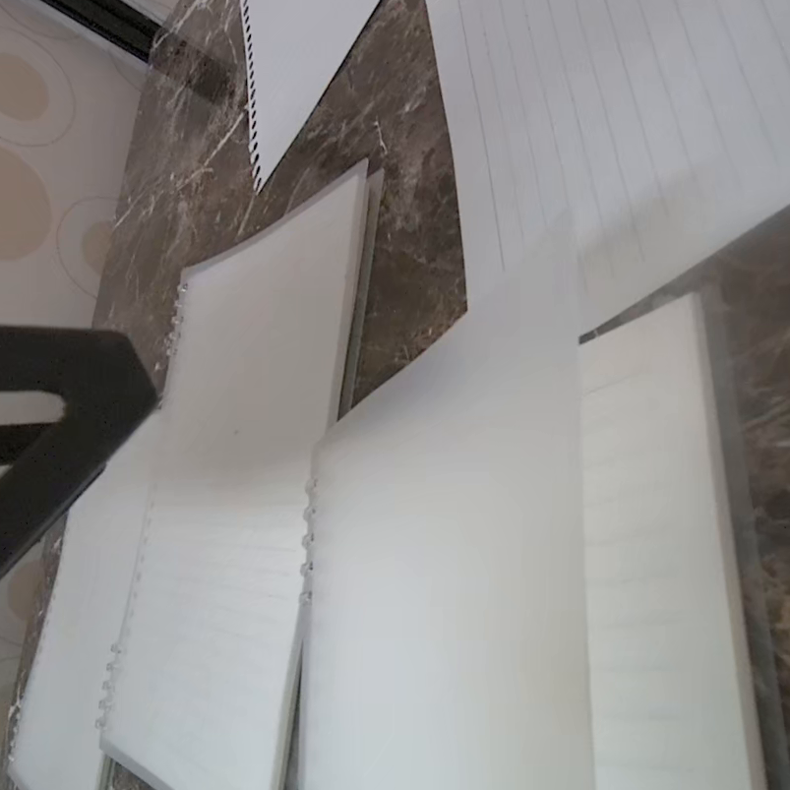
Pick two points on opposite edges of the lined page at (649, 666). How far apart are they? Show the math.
Physical span ≈ 3.5 cm
Opposite edges: (591, 674), (746, 653)
Apparent span = √((746 − 591)² + (674 − 653)²) = 156 px
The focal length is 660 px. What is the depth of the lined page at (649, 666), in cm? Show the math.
Distance = focal length × physical span / apparent span = 660 × 3.5 / 156 = 14.8 cm
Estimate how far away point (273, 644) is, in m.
0.259
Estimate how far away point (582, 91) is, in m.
0.198
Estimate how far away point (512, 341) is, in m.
0.196
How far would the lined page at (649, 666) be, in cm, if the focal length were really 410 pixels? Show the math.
Distance = focal length × physical span / apparent span = 410 × 3.5 / 156 = 9.2 cm
